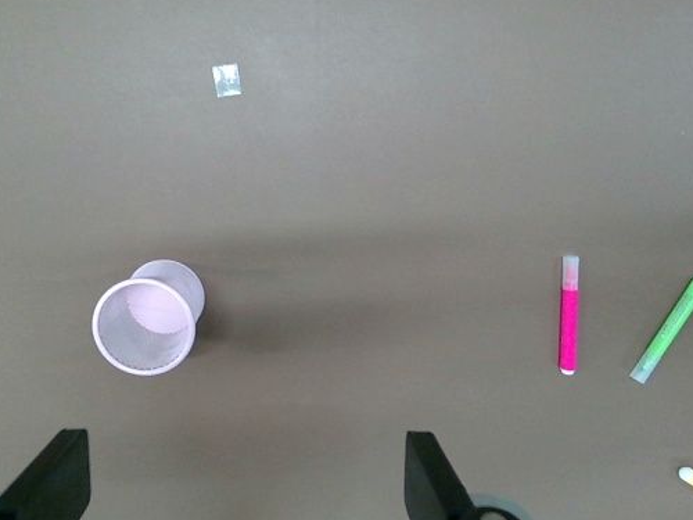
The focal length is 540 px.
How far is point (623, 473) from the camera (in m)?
0.615
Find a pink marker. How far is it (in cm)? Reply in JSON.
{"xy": [570, 262], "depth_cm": 56.4}
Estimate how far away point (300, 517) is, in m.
0.622
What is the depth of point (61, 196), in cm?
54.7
